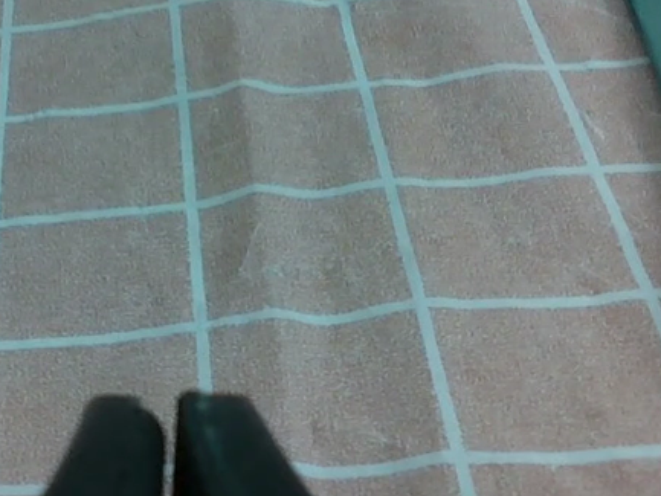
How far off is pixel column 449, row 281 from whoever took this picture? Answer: 0.305 m.
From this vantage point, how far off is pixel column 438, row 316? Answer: 0.297 m.
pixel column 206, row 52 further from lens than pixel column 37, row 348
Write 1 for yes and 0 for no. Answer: 1
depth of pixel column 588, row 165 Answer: 0.332 m.
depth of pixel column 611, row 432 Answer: 0.278 m.
